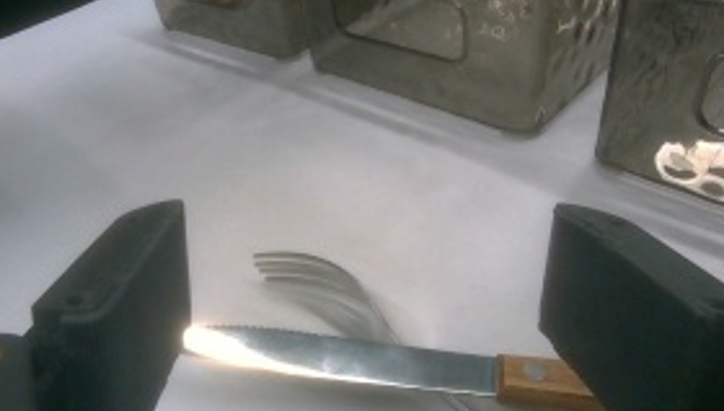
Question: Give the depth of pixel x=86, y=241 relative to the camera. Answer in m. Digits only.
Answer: 0.247

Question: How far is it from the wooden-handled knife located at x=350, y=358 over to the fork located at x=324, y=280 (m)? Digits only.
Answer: 0.051

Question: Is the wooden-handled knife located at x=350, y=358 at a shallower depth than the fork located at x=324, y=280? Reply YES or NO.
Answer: YES

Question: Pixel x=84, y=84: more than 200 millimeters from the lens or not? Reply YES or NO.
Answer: YES

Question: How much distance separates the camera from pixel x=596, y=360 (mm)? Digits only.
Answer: 92

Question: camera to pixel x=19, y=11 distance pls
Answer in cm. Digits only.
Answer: 92.1

